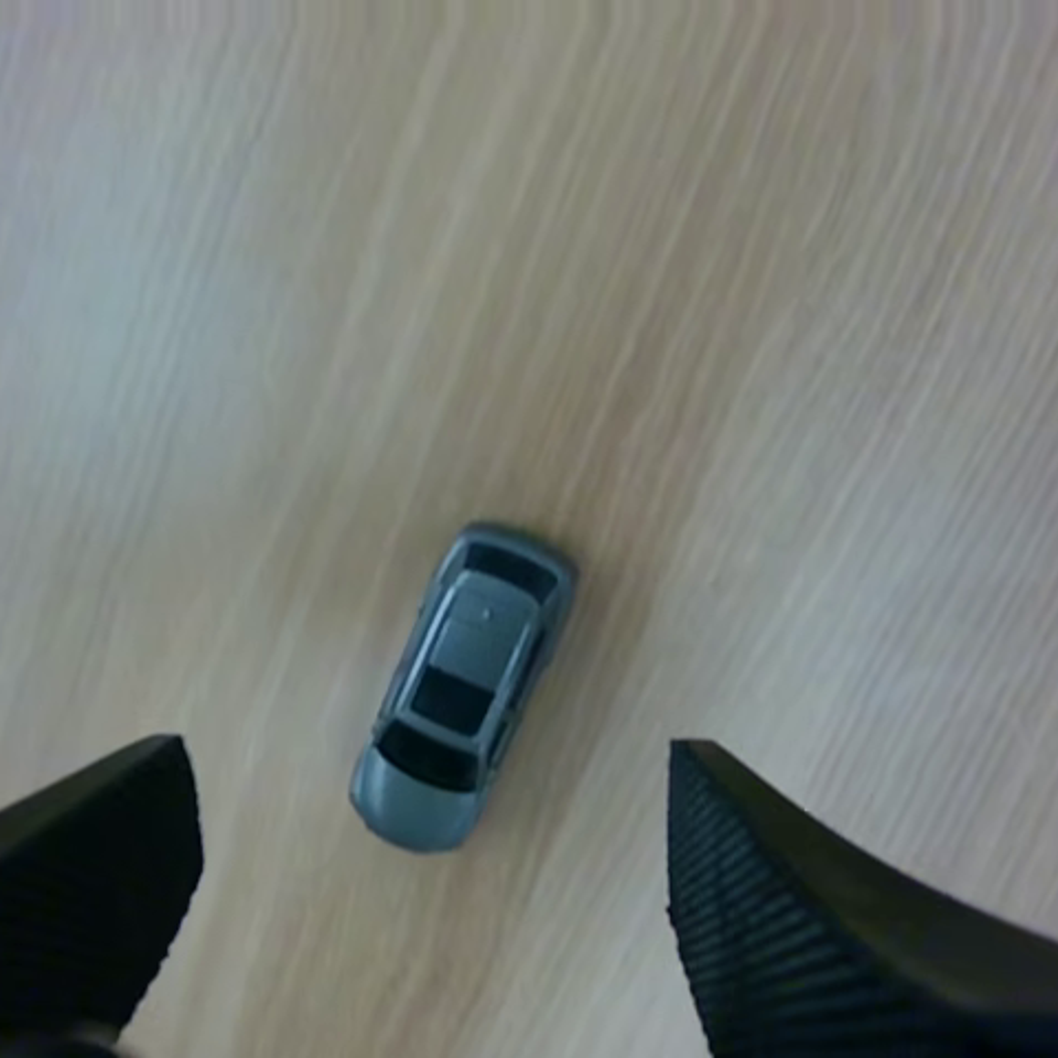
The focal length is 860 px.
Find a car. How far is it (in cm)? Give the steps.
Position in the image: (461, 686)
Opposite edges: (391, 840), (528, 536)
Size in pixels = √((528 - 391)² + (840 - 536)²) = 333 px
True size ≈ 6.6 cm
Depth = focal length × true size / size in pixels = 860 × 6.6 / 333 = 17.0 cm
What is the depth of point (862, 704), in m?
0.172
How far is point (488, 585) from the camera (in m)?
0.157
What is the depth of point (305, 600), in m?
0.173
